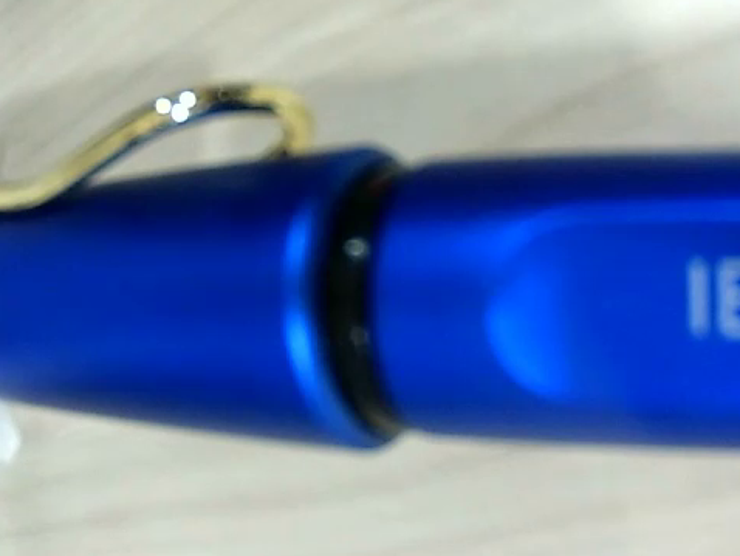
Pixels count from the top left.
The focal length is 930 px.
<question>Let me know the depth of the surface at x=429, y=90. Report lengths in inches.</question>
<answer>2.6 in</answer>
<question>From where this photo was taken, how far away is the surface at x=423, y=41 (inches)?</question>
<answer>2.7 in</answer>
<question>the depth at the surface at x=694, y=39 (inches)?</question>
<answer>2.2 in</answer>
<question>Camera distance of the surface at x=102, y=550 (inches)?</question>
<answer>3.1 in</answer>
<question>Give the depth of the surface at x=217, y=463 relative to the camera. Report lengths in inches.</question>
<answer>2.8 in</answer>
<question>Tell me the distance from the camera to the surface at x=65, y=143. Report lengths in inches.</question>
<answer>3.6 in</answer>
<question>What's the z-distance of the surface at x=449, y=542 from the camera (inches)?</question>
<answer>2.4 in</answer>
